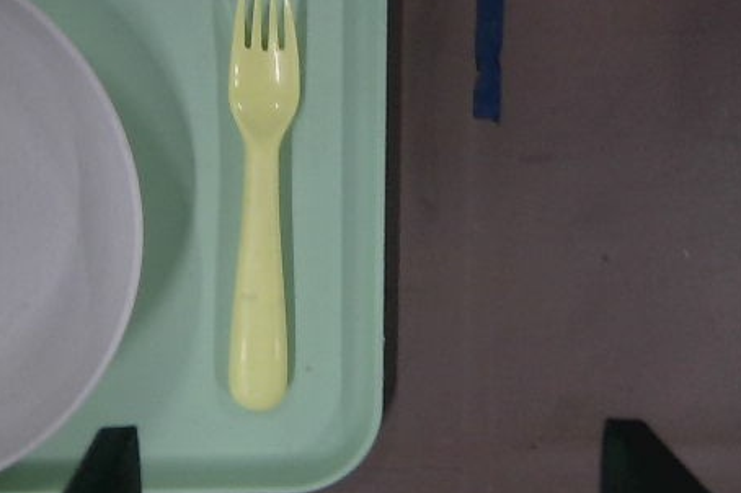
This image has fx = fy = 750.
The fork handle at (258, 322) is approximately 2 cm in width.
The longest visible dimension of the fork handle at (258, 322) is 10 cm.
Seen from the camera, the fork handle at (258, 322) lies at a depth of 28 cm.
